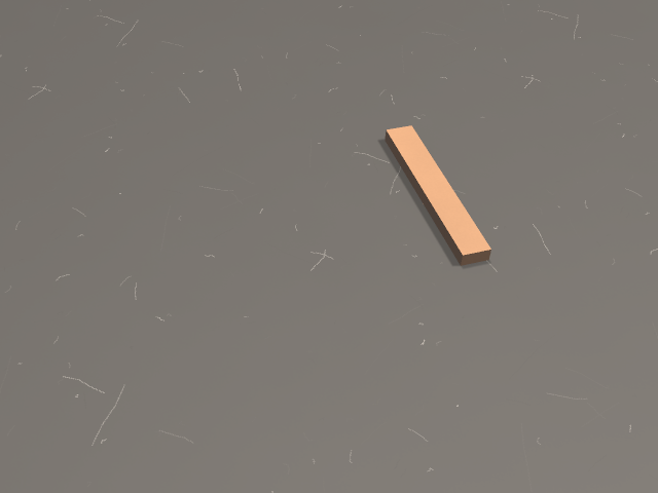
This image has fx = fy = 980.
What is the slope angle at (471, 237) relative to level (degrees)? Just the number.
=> 0
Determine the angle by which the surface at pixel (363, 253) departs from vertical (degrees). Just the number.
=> 90
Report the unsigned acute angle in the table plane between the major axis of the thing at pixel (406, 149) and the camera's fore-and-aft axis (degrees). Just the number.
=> 22
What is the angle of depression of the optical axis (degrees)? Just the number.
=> 44
